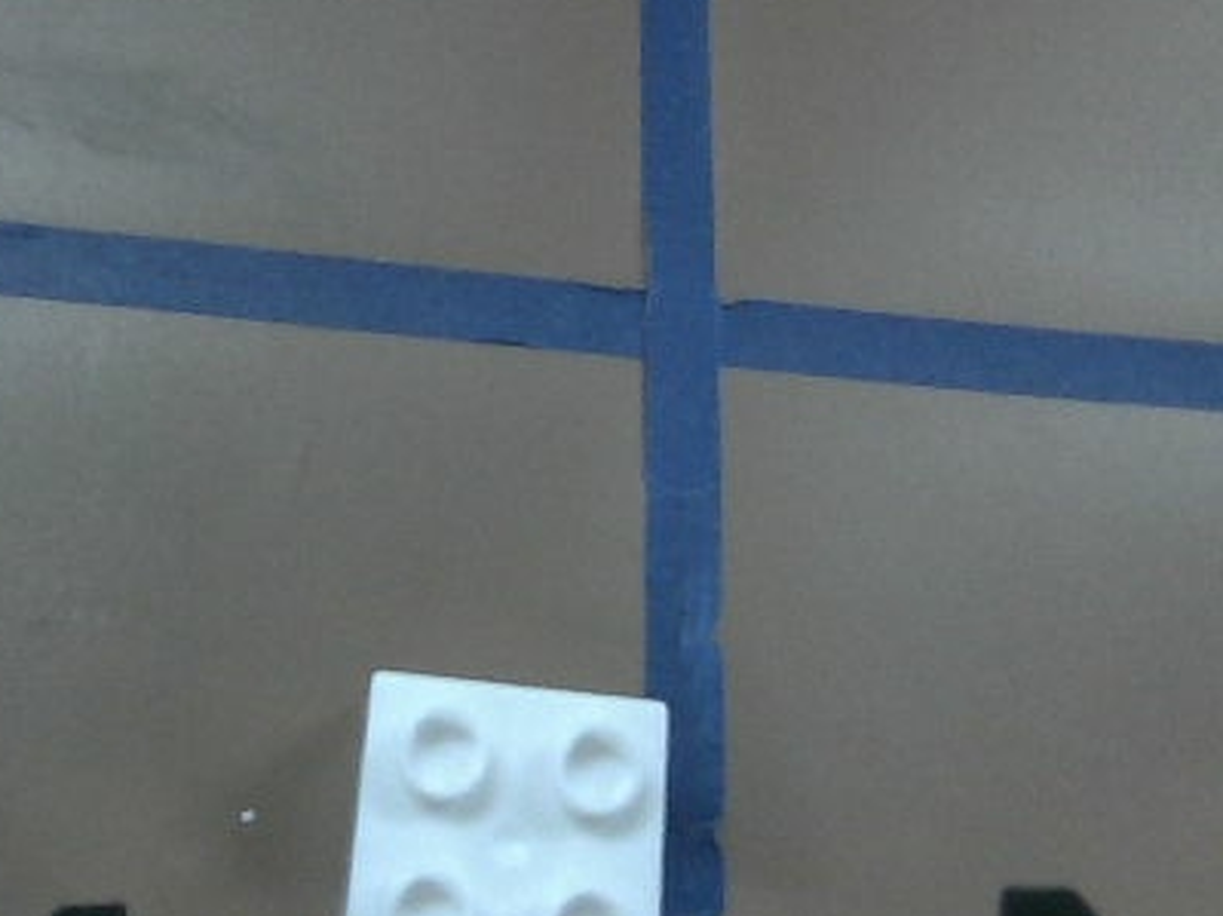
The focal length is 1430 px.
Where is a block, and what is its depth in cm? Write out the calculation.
Pixel: (510, 801)
Edges: (356, 832), (661, 865)
Apparent size = √((661 − 356)² + (865 − 832)²) = 307 px
Actual size ≈ 3.2 cm
Distance = focal length × actual size / apparent size = 1430 × 3.2 / 307 = 14.9 cm
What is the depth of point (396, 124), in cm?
19.4
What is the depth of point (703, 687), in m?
0.17
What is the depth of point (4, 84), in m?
0.19
